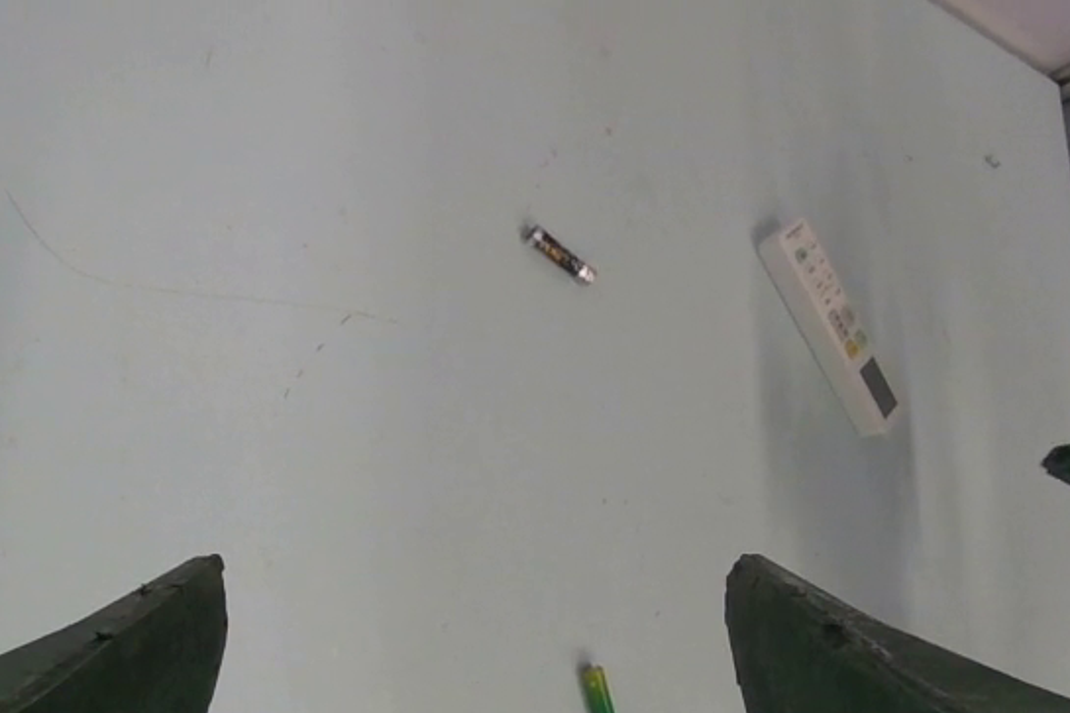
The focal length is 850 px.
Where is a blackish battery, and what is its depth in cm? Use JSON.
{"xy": [538, 238], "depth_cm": 44.5}
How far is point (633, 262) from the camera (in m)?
0.48
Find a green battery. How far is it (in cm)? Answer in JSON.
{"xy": [597, 694], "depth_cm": 41.6}
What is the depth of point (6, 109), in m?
0.32
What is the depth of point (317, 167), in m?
0.39
